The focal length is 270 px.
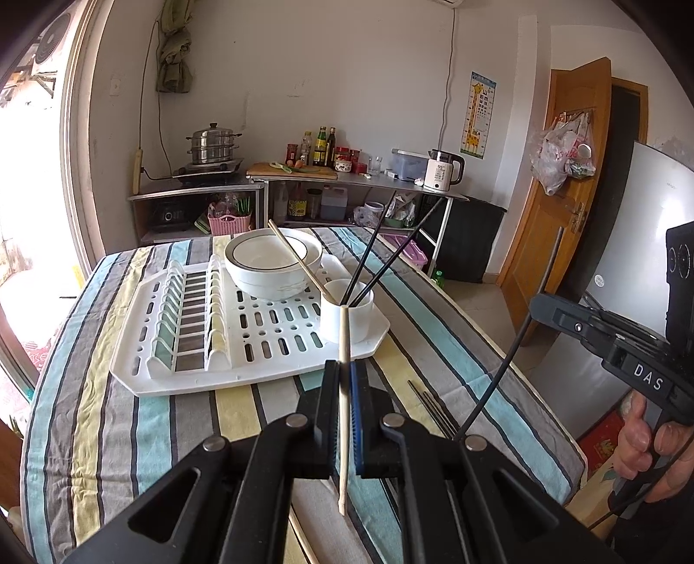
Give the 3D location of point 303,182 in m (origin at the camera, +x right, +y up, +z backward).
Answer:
(-0.257, 0.597, -1.505)

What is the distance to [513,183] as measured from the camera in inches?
66.17

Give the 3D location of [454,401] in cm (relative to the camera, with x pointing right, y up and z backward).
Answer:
(13.8, -15.0, -29.6)

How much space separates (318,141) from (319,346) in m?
1.476

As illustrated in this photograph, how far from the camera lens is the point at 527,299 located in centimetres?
153.8

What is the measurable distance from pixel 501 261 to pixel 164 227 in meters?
2.475

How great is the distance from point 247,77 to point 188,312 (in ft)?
5.185

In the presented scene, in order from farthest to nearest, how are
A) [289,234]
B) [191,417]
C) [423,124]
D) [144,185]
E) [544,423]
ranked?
[423,124] > [144,185] > [289,234] > [544,423] > [191,417]

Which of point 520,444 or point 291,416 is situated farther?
point 520,444

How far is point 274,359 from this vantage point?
0.309m

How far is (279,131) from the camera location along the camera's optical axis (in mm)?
1426

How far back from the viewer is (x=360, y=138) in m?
1.540

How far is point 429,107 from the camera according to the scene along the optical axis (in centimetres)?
148.6

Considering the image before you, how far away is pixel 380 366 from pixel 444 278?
185.6 centimetres

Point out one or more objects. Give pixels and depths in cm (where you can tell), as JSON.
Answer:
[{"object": "drying rack", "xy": [217, 373], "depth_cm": 27.0}, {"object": "wooden chopstick", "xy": [344, 404]}, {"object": "striped table", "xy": [108, 426]}]

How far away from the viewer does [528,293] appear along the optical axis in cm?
154.4

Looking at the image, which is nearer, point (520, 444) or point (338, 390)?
point (338, 390)

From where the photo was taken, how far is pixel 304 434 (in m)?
0.072
